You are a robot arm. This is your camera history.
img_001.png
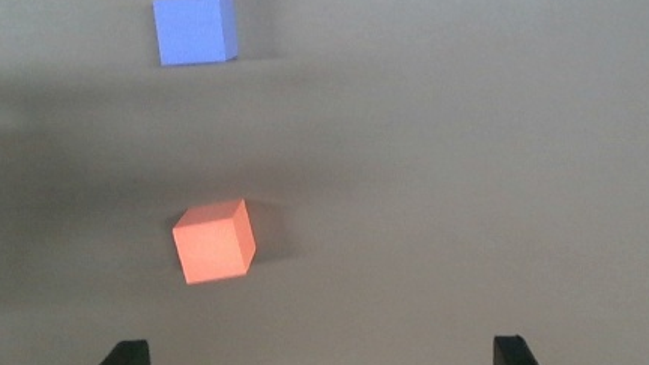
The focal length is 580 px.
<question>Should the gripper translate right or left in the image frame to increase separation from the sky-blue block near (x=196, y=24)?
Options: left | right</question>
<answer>right</answer>
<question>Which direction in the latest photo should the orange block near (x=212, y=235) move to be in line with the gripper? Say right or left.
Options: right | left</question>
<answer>right</answer>
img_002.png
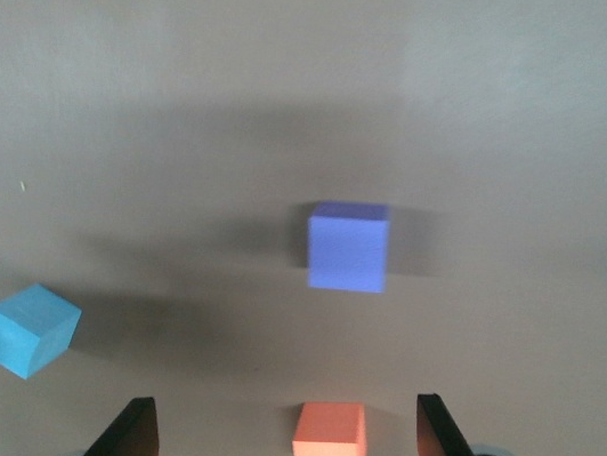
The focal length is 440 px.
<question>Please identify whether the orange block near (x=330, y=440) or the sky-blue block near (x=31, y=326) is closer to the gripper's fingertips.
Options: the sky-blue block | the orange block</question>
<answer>the orange block</answer>
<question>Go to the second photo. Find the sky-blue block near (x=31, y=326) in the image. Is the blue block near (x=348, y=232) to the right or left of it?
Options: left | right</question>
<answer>right</answer>
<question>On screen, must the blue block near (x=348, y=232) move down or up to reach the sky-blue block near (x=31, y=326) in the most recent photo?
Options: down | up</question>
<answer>down</answer>
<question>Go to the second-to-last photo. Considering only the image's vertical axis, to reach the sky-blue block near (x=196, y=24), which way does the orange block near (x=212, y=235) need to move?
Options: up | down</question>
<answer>up</answer>
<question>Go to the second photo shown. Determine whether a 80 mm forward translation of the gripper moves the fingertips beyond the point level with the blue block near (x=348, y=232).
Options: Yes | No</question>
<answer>No</answer>
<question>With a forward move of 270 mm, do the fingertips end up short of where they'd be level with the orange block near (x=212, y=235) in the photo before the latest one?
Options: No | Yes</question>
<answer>Yes</answer>
